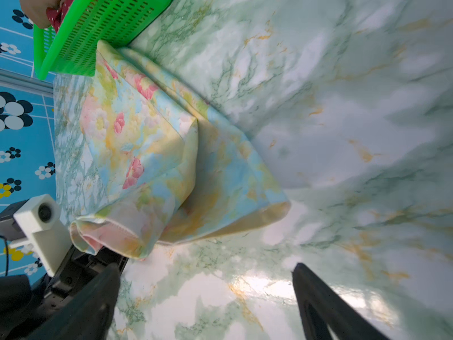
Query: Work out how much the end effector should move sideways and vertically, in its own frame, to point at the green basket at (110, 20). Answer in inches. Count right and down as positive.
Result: [-5.0, -5.5]
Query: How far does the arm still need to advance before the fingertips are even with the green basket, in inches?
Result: 9.9
